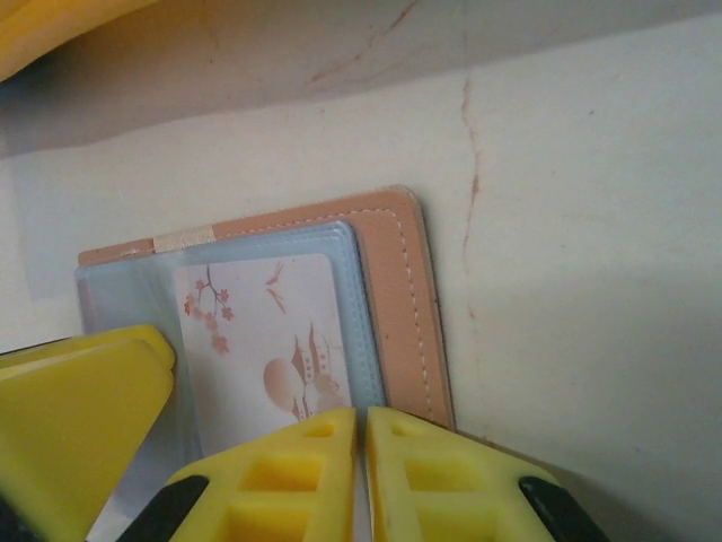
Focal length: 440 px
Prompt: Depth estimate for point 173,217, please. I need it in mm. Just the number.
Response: 139

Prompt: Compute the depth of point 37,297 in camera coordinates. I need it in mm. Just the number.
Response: 232

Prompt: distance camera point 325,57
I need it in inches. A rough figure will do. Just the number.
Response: 4

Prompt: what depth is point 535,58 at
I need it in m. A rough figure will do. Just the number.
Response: 0.07

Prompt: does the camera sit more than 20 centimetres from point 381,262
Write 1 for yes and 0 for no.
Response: 0

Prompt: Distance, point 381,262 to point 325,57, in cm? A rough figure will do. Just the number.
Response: 5

